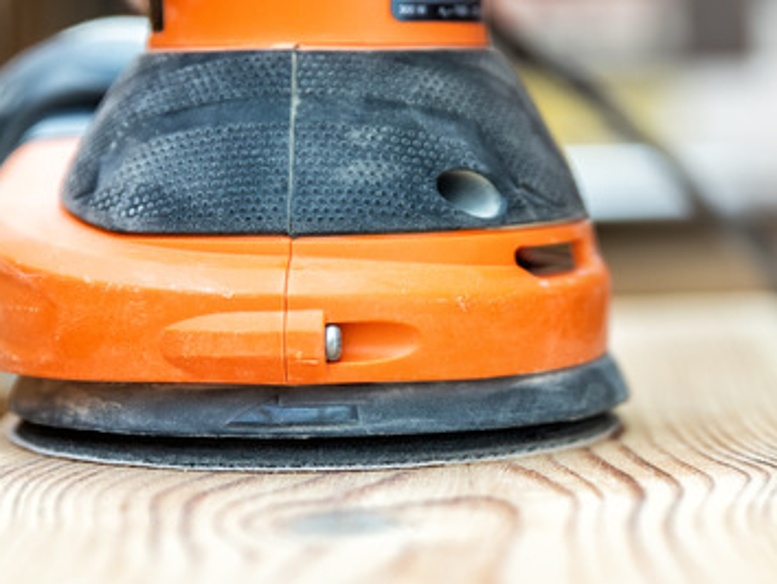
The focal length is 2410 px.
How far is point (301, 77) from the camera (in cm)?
48.8
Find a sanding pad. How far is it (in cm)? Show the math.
Pixel: (310, 448)
Endpoints: (20, 444), (617, 427)
Size in the image = √((617 − 20)² + (444 − 427)²) = 597 px
True size ≈ 11.9 cm
Depth = focal length × true size / size in the image = 2410 × 11.9 / 597 = 48.0 cm
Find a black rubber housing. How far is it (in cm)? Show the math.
Pixel: (319, 405)
Endpoints: (12, 409), (626, 396)
Size in the image = √((626 − 12)² + (409 − 396)²) = 614 px
True size ≈ 12.3 cm
Depth = focal length × true size / size in the image = 2410 × 12.3 / 614 = 48.3 cm
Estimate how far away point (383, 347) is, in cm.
48.0
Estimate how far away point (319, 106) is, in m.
0.48
